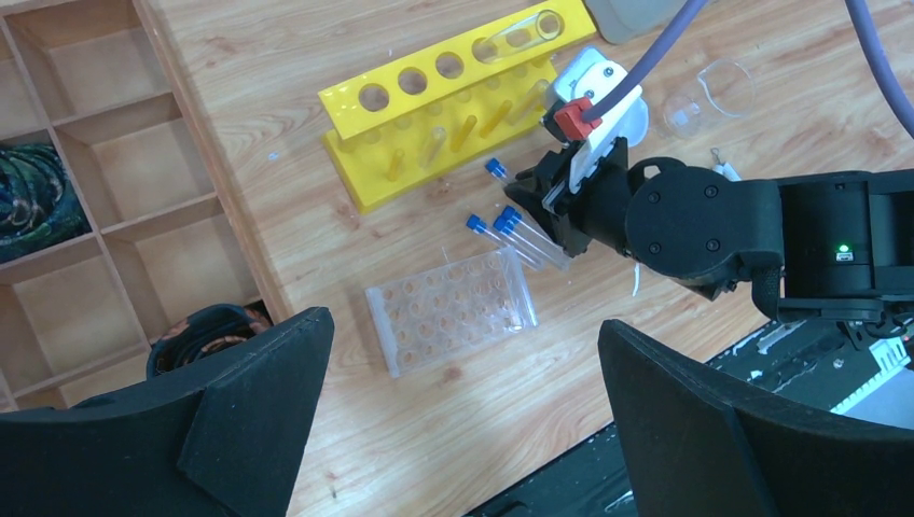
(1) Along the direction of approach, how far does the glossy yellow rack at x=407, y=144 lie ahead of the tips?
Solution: Around 26.5 centimetres
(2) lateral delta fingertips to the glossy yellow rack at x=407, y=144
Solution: 5.5 centimetres left
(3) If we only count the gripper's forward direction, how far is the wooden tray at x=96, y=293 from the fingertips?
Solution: Around 12.4 centimetres
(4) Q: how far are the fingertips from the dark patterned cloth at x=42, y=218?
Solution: Around 32.9 centimetres
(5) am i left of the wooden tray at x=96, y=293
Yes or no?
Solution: No
